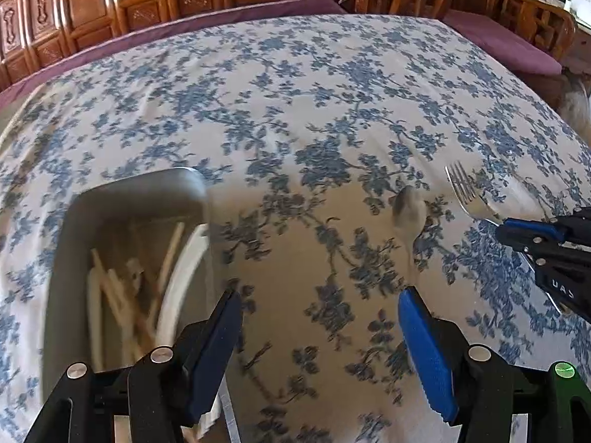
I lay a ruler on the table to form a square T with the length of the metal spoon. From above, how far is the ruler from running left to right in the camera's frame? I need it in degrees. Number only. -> 13
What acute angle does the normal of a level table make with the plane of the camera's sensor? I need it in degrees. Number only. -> 54
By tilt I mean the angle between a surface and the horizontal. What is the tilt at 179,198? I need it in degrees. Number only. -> 85
